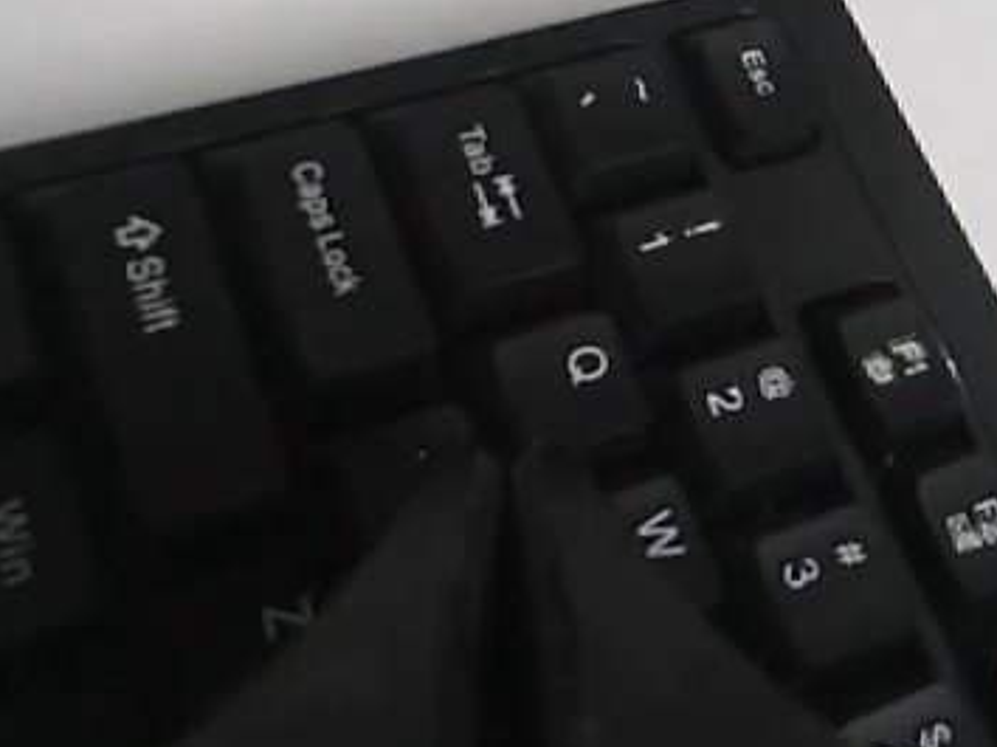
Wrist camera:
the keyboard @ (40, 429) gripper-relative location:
43 mm left, 10 mm up, 16 mm forward
